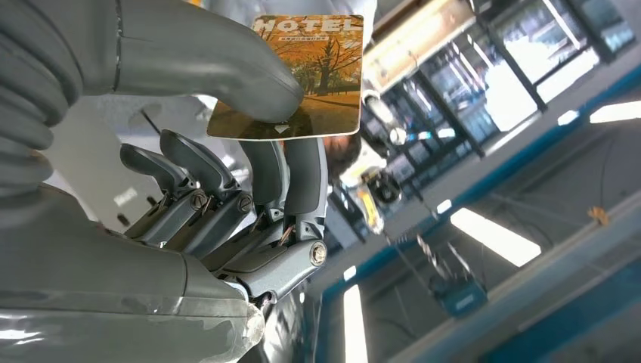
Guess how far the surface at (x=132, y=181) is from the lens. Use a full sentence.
From the viewpoint of this photo, the surface at (x=132, y=181) is 111.5 cm away.

